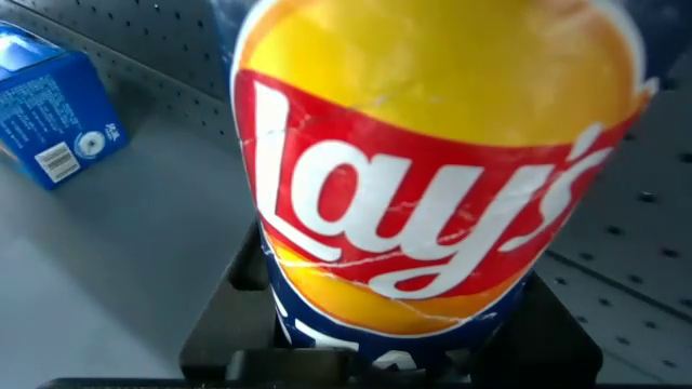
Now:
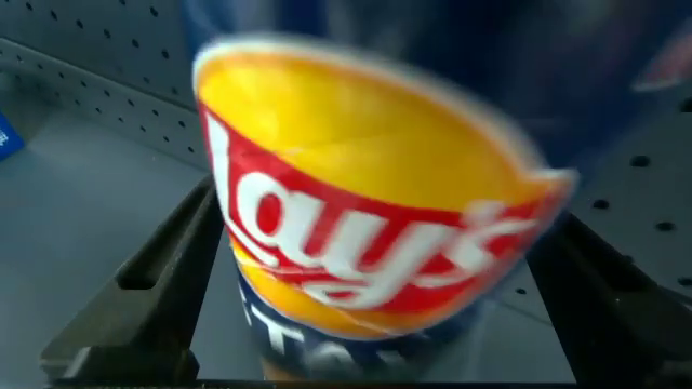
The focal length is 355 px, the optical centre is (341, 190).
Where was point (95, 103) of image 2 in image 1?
[186, 104]
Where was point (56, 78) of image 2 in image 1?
[156, 81]
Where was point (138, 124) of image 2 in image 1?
[221, 125]
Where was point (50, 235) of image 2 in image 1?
[151, 213]
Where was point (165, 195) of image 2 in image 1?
[241, 187]
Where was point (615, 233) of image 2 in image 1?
[638, 253]
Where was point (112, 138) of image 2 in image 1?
[197, 135]
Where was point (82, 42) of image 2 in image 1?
[185, 55]
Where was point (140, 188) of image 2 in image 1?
[220, 179]
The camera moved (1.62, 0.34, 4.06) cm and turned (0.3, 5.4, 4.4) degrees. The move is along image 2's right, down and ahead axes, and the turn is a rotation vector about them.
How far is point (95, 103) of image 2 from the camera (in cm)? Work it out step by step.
In image 1: (186, 104)
Lens distortion: small
Corrected for the turn = (186, 104) rotated by (-0.3, -5.4, -4.4) degrees = (138, 116)
Parallax in x = 138 − 95 = 43 px
Pixels from centre = 138 − 341 = -203 px
Depth = (focal length × move right − pixels from centre × move ahead) ÷ parallax = (355 × 1.62 − (-203) × 4.06) ÷ 43 = (575.1 − (-824.18)) ÷ 43 = 1399.28 ÷ 43 = 32.5 cm
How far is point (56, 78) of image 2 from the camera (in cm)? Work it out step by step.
In image 1: (156, 81)
Lens distortion: small
Corrected for the turn = (156, 81) rotated by (-0.3, -5.4, -4.4) degrees = (103, 93)
Parallax in x = 103 − 56 = 47 px
Pixels from centre = 103 − 341 = -238 px
Depth = (focal length × move right − pixels from centre × move ahead) ÷ parallax = (355 × 1.62 − (-238) × 4.06) ÷ 47 = (575.1 − (-966.28)) ÷ 47 = 1541.38 ÷ 47 = 32.8 cm
